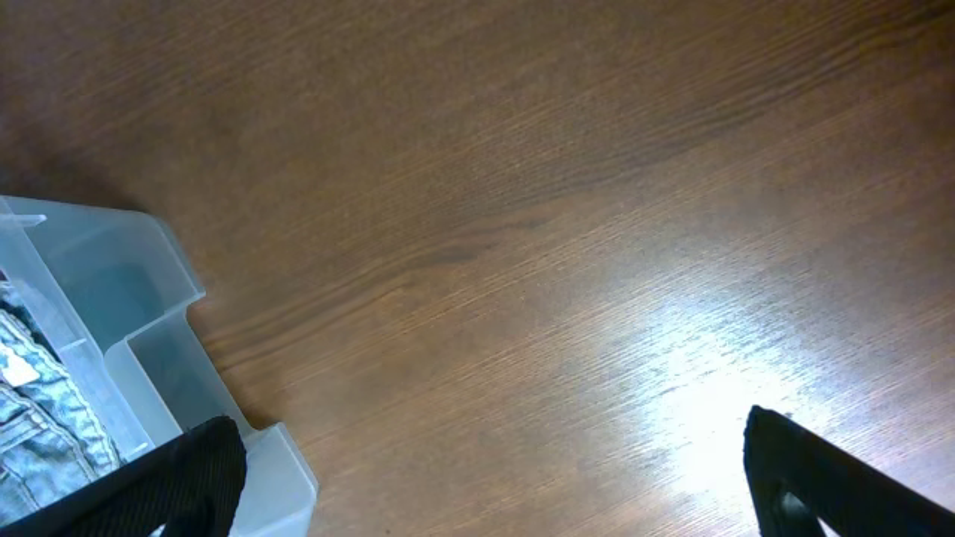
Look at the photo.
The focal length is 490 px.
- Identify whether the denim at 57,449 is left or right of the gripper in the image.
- That's left.
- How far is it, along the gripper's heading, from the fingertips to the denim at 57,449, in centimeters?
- Something like 10.6 centimeters.
